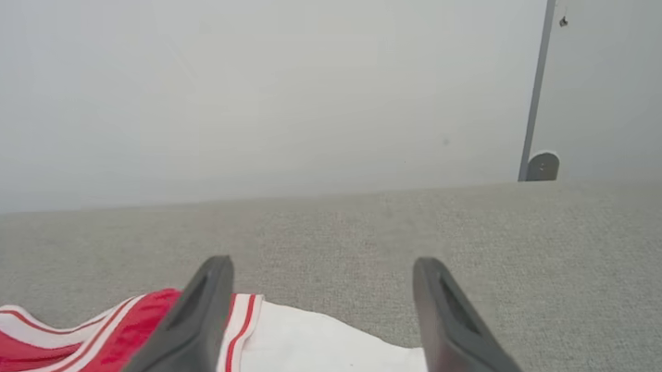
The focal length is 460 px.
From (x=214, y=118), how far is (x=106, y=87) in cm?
13.4

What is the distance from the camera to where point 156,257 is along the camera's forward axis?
0.360 m

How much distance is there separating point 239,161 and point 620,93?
50.0cm

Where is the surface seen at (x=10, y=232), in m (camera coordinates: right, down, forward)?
(-0.306, 0.045, 0.426)

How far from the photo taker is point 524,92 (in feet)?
1.830

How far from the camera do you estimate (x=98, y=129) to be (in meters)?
0.577

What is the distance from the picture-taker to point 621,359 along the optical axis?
10.01 inches

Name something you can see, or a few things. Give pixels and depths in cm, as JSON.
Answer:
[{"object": "wall", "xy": [142, 22], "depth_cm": 51.0}]

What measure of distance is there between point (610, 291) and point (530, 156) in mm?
374

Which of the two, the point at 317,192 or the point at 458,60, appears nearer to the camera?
the point at 458,60

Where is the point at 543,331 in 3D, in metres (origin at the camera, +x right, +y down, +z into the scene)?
(0.124, 0.086, 0.272)

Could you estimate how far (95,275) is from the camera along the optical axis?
1.142 ft

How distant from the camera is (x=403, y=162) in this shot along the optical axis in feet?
1.987

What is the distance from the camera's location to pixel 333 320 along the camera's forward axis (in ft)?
0.902

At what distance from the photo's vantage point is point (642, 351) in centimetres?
25.8

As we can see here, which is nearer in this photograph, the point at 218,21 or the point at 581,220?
the point at 581,220

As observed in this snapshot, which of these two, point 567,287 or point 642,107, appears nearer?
point 567,287

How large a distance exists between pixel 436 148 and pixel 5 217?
497 millimetres
